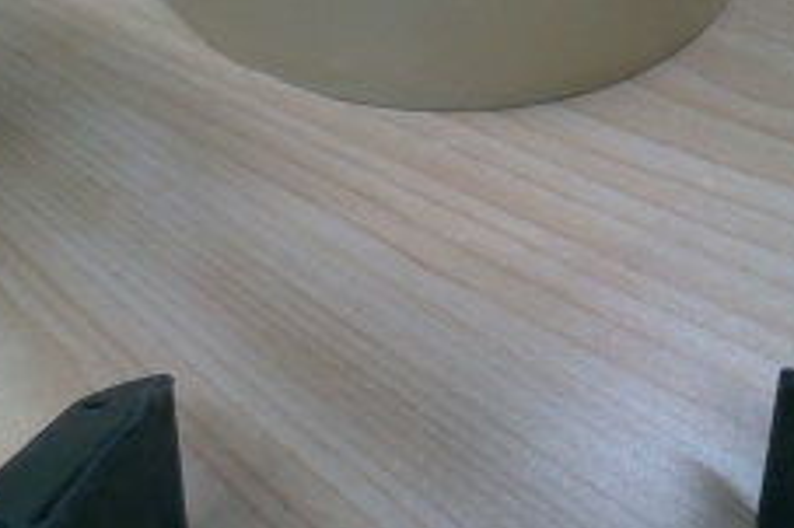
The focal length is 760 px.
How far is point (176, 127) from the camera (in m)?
0.14
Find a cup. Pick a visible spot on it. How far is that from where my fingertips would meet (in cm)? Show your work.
Where the fingertips would meet: at (468, 404), depth ≈ 11.2 cm
Cup: at (397, 22), depth ≈ 12.5 cm
Forward = object depth - fingertip depth = 12.5 - 11.2 = 1.3 cm
Right of the fingertips ≈ -1.1 cm
Down from the fingertips ≈ -6.2 cm
Distance = √(forward² + right² + down²) = √(1.3² + (-1.1)² + (-6.2)²) = 6.4 cm
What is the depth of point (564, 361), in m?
0.11
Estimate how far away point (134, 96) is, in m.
0.14
